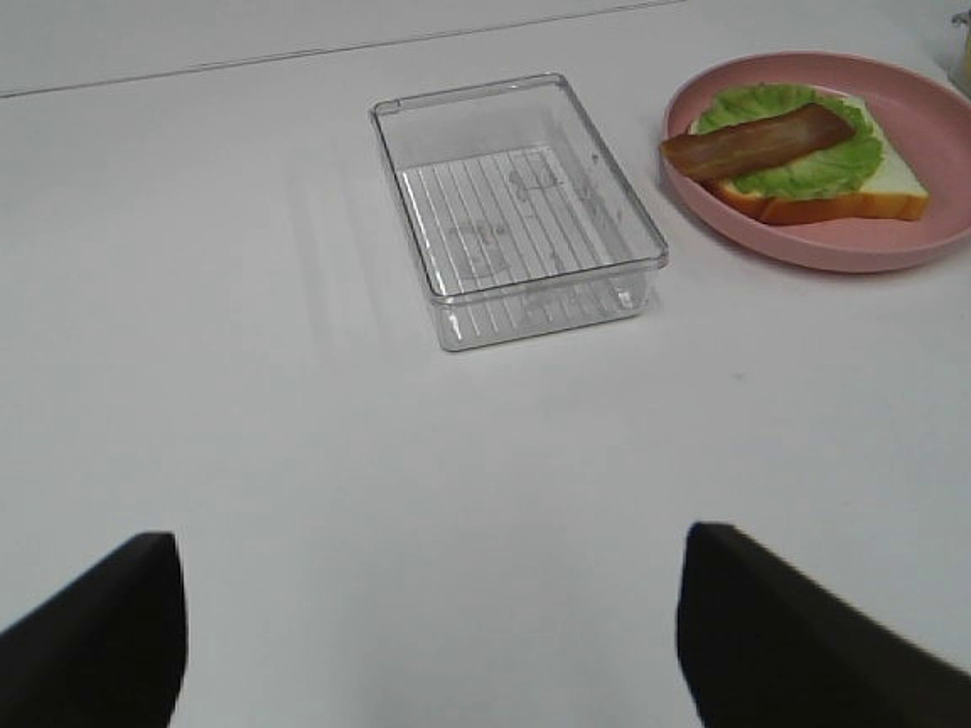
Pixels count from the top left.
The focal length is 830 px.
### Would the lettuce leaf need to be nudged right or left to be horizontally centred in the image?
left

### How must the pink-brown bacon slice @ (747,147) translate in the camera frame (left/right, up/down, forward/back) to arrive where the bread @ (890,194) is? [centimeters]
8.0 right / 3.4 down / 1.7 back

